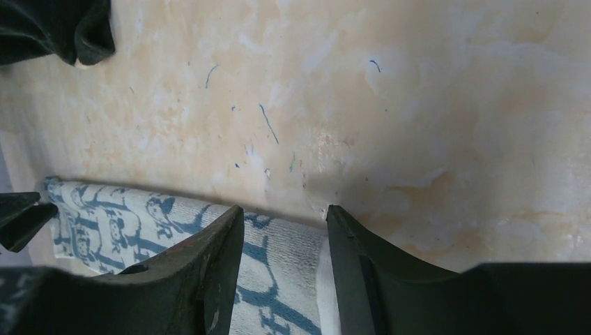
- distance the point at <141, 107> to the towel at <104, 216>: 14.3 cm.
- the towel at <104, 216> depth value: 31.5 cm.
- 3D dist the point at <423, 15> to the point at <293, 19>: 6.1 cm.
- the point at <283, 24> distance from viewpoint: 14.8 cm.
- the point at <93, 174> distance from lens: 34.1 cm.
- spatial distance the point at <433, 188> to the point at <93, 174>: 36.1 cm.
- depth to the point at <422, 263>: 7.9 cm.
